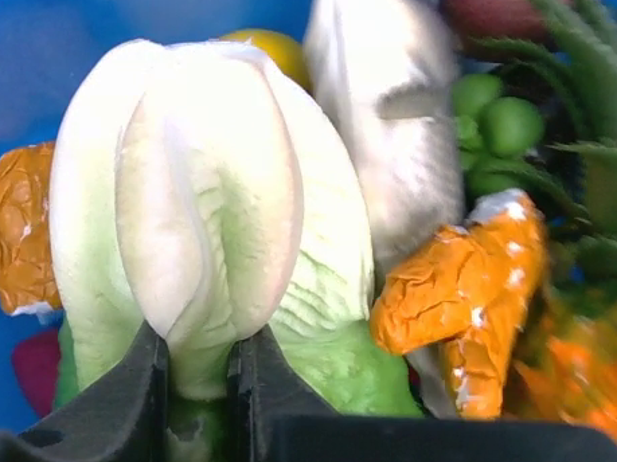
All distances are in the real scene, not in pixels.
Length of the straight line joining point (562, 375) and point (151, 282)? About 11.6 centimeters
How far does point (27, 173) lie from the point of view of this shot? About 22.0 centimeters
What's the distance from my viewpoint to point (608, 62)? About 17.1 centimeters
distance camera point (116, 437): About 6.9 centimeters
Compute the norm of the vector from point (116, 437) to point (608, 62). About 16.3 centimeters
